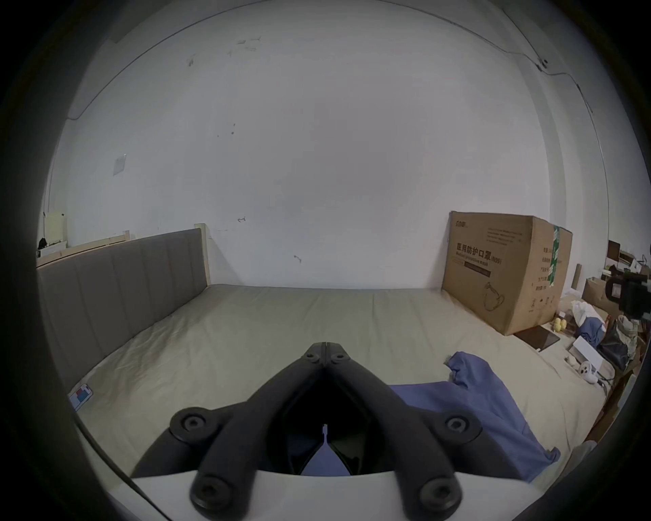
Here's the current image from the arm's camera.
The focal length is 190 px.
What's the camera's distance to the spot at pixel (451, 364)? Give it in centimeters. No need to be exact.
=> 44 centimeters.
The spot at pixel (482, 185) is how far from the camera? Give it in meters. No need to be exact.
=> 0.96 meters.
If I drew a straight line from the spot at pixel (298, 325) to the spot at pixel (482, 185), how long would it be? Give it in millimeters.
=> 1419 millimeters.
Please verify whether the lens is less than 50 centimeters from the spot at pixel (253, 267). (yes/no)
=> No.
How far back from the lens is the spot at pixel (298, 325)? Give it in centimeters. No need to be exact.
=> 70 centimeters.
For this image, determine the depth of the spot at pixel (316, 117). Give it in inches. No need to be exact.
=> 35 inches.
